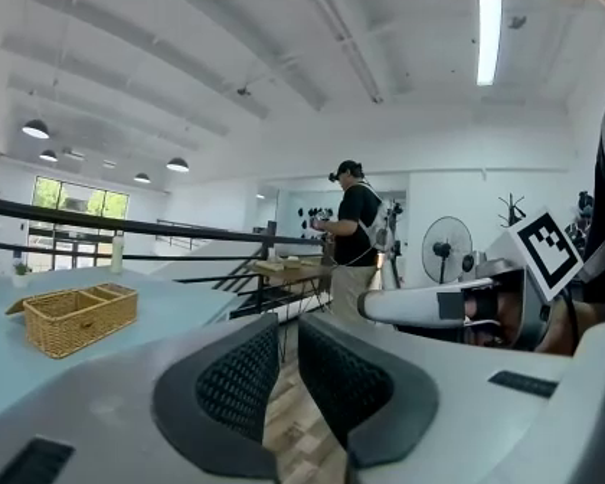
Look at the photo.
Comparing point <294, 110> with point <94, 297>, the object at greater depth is point <294, 110>.
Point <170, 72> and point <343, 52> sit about 3.0 m from each other.
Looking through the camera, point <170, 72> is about 2.8 m away.
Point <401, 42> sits 1.9 m from the camera.
